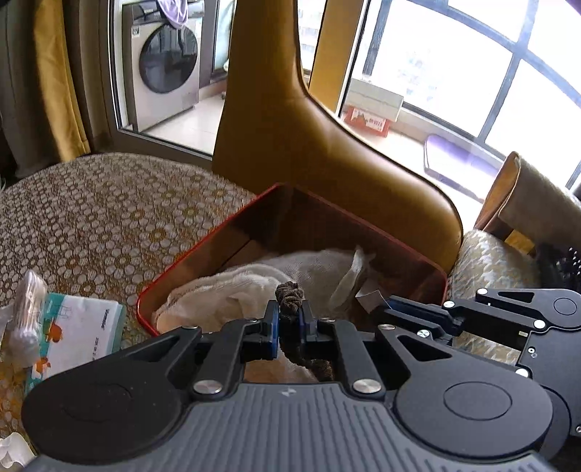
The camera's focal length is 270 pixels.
what is the distance from camera to the point at [441, 193] minus the distance to the point at [65, 217]
Report lengths in cm. Roughly is fine. Format: JSON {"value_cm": 25}
Need the closer of the point at [396, 312] and the point at [454, 357] to the camera. Format: JSON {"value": "point at [454, 357]"}
What depth does the camera see the point at [79, 122] at? Report lengths in cm. Roughly is fine. Format: JSON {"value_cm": 97}
Could you estimate how far the point at [369, 109] is from the camera? Report lengths in cm. Roughly is fine. Format: JSON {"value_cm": 175}
Tell me the distance between the camera and the point at [198, 263]. Report lengths in cm. Roughly is fine. Format: JSON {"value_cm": 19}
Measure how far the point at [79, 122] and the point at [396, 312] are from each other. Report lengths in cm. Roughly is fine. Format: JSON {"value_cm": 152}
Determine the distance from the point at [198, 263] to the point at [65, 217]. Report lengths in cm. Roughly is fine. Format: JSON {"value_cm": 23}
